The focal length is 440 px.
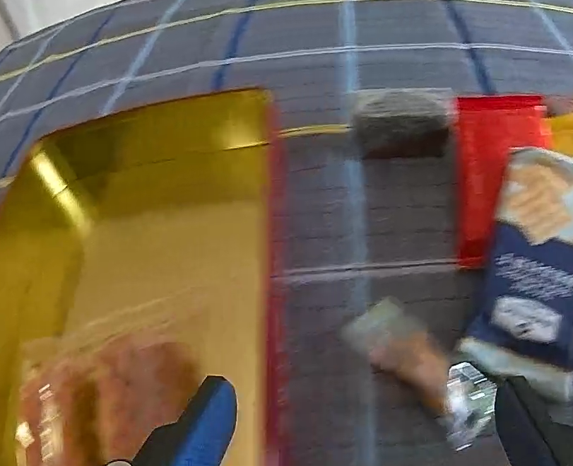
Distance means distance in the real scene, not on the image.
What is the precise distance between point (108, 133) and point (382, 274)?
0.641 feet

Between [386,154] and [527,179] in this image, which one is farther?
[386,154]

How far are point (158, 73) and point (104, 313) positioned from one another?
24.0 centimetres

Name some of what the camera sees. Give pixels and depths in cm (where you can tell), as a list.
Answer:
- grey block pack (404, 124): 23.9 cm
- small clear-wrapped snack (415, 361)
- gold tin (136, 241): 25.6 cm
- blue cracker bag (545, 269): 17.0 cm

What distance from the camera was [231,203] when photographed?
258 mm

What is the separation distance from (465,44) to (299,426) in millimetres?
328

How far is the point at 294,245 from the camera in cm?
23.4

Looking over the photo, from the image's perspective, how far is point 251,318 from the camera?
0.697 feet

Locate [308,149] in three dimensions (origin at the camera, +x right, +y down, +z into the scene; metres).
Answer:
(0.013, -0.054, 0.276)

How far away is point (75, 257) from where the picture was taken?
25.7cm

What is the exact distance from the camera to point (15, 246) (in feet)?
0.787

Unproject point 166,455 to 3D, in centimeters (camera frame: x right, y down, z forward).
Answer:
(-2.6, 4.4, 7.9)

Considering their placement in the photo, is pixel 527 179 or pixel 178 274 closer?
pixel 527 179

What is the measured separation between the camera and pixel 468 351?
16.8 cm

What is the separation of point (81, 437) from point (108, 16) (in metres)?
0.534

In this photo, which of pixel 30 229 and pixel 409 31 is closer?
pixel 30 229

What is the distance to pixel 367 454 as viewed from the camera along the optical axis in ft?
0.539

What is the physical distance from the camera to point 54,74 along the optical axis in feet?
1.427
